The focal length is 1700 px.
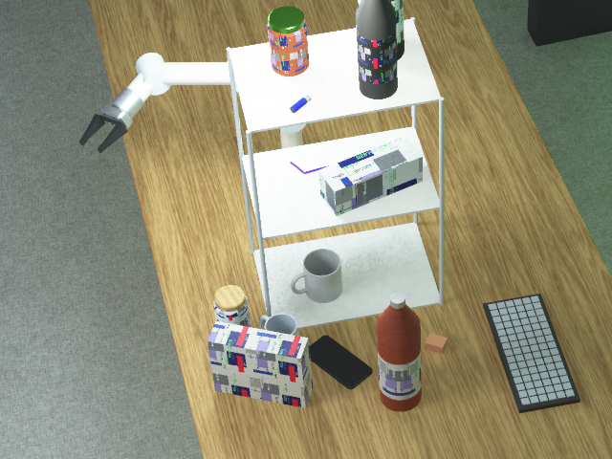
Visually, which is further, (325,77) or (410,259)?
(410,259)

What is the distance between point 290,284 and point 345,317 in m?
0.161

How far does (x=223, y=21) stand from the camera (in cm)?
446.6

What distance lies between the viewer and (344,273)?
3.819 metres

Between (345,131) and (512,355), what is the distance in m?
0.810

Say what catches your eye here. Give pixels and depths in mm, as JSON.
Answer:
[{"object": "block", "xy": [436, 343], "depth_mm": 3644}, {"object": "mug", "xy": [320, 276], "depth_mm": 3700}]

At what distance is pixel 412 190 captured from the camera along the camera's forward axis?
3564 mm

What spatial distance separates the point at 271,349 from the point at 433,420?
0.373 meters

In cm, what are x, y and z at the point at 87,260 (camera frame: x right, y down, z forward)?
(-62.0, 8.8, 482.9)

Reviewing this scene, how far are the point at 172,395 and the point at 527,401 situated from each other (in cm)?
124.9

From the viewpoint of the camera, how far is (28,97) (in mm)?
5328

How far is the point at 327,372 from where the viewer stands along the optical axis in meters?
3.629

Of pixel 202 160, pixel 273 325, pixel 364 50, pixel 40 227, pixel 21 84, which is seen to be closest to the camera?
pixel 364 50

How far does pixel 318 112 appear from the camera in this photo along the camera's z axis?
3303 mm

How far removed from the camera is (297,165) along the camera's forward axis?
363.6 centimetres

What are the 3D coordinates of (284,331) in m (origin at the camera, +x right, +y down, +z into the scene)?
(-0.046, 0.219, 3.661)

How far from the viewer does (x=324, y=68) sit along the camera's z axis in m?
3.391
